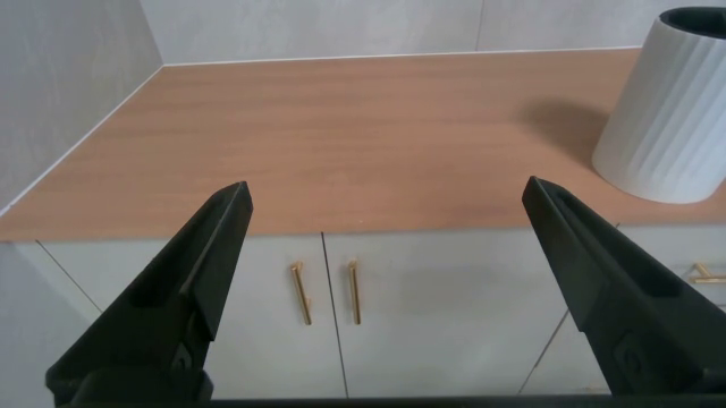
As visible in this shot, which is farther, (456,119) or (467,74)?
(467,74)

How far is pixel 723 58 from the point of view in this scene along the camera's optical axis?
0.362 meters

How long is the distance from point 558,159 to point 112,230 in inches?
24.87

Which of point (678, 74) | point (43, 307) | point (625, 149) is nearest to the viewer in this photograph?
point (678, 74)

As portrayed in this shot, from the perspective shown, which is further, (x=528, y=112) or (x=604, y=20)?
(x=604, y=20)

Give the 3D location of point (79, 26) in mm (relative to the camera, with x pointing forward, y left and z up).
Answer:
(661, 501, 323)

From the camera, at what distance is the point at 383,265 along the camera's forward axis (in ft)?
1.755

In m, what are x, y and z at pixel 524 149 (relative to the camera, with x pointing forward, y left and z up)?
(0.576, -0.257, 0.091)

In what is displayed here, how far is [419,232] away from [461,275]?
0.426 ft

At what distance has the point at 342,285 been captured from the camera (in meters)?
0.572

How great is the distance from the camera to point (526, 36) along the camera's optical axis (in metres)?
0.894

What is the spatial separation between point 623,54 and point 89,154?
114.9cm

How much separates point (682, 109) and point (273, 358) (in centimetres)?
79.2

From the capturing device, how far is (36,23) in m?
0.581

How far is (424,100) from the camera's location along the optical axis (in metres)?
0.719

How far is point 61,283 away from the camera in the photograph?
23.08 inches

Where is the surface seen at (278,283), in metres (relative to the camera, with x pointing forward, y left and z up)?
(0.568, 0.125, -0.118)

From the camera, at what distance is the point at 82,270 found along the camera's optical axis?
55.0 centimetres

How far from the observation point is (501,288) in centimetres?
58.7

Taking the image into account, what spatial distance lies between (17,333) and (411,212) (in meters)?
0.584

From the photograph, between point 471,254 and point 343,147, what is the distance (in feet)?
0.848

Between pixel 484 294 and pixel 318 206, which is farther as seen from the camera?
pixel 484 294

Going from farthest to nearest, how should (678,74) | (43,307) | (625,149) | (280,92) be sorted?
(280,92) > (43,307) > (625,149) > (678,74)
